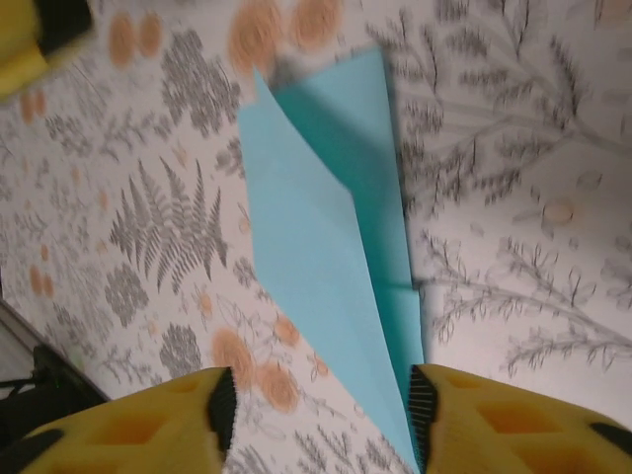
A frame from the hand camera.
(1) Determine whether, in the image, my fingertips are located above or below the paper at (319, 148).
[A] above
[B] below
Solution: [B] below
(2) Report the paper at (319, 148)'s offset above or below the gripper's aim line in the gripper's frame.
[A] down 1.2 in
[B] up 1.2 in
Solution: [B] up 1.2 in
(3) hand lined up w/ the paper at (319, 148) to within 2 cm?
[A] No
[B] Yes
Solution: [A] No
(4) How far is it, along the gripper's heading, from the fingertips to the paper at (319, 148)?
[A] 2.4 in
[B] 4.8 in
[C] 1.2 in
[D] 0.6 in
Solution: [B] 4.8 in
